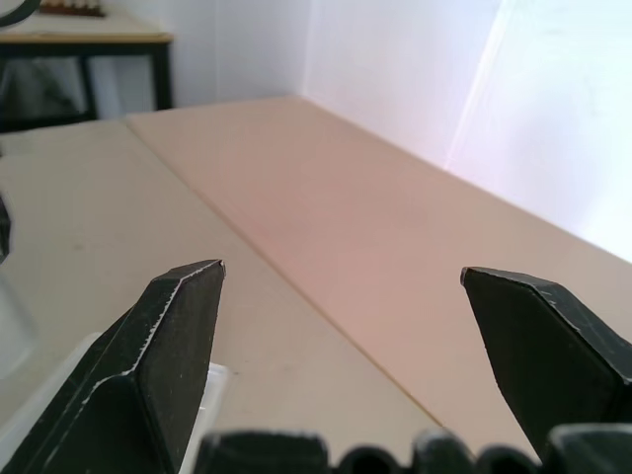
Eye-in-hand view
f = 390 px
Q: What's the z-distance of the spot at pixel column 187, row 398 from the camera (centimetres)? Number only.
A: 7.5
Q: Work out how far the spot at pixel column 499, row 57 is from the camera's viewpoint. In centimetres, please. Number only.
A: 58.3
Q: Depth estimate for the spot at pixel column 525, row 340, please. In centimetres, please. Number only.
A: 7.7
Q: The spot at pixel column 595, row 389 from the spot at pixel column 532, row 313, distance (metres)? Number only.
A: 0.017
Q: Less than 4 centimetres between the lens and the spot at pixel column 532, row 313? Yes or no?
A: No.
